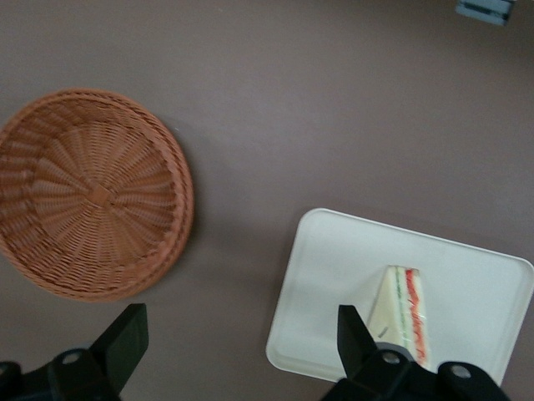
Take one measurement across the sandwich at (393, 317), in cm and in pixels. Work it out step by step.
Real span ~ 8.6 cm
Edges: (369, 320), (424, 315)
Span in pixels = sqrt((424 - 369)**2 + (320 - 315)**2) = 55 px
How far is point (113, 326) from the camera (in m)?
0.125
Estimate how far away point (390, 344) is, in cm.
41.4
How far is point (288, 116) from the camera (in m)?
0.480
